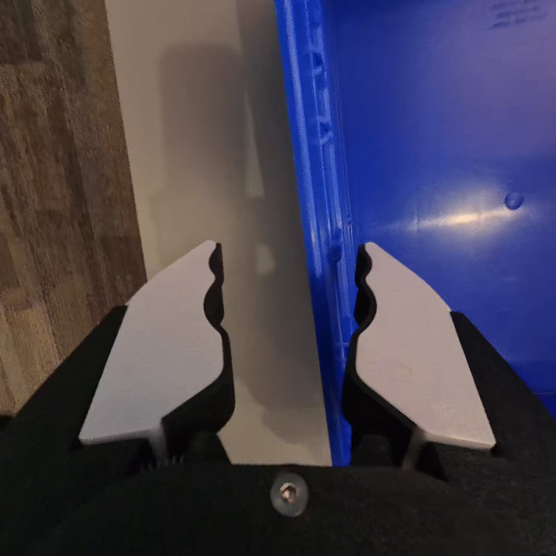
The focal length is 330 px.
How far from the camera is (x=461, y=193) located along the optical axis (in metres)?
0.183

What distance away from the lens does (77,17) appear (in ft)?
2.867

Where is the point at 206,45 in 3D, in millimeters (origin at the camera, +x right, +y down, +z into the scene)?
(-40, -134, 185)

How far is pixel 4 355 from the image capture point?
52.10 inches

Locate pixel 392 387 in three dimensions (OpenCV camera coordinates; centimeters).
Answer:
(2.5, 2.3, 7.0)

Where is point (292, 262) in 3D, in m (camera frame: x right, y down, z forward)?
(0.011, -0.011, 0.217)

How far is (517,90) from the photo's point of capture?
162mm

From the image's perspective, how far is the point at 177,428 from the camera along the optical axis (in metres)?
0.067

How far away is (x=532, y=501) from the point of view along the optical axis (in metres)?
0.052

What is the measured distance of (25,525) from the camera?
52mm

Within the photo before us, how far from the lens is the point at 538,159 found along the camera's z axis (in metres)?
0.170

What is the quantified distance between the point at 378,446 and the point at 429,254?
0.540 feet

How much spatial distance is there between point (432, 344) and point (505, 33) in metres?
0.178

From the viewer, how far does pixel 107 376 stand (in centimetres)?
7.4
